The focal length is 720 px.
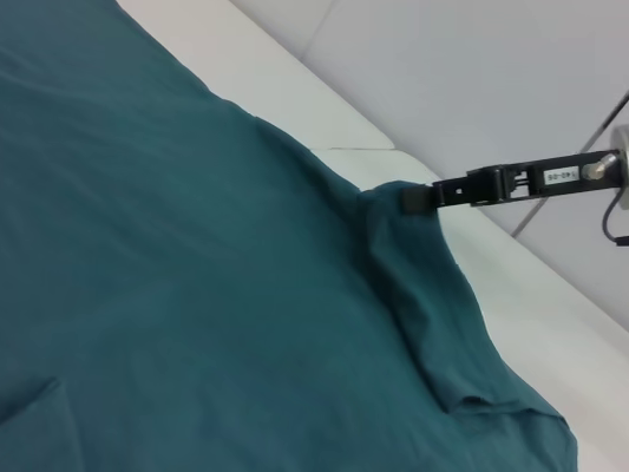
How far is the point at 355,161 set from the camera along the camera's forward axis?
789mm

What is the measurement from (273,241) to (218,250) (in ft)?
0.201

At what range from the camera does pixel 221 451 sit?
32.6 cm

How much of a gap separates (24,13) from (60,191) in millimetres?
265

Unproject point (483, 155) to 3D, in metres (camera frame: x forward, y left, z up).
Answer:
(0.885, -0.207, 0.099)

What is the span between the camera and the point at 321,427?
377 millimetres

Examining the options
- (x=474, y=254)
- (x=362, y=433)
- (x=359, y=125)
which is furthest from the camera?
(x=359, y=125)

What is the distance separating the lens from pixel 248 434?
0.343m

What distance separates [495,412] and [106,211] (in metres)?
0.285

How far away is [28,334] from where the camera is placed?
0.321m

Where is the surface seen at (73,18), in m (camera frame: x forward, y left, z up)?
(0.665, 0.218, 0.197)

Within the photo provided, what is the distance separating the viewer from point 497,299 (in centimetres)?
67.5

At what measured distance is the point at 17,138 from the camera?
0.449 metres

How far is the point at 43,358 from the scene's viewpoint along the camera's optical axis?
314mm

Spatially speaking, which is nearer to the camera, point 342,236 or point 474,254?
point 342,236

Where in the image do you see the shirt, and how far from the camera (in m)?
(190, 269), 0.433 m

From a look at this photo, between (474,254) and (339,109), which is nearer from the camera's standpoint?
(474,254)

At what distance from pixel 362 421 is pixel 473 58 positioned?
59.8 centimetres
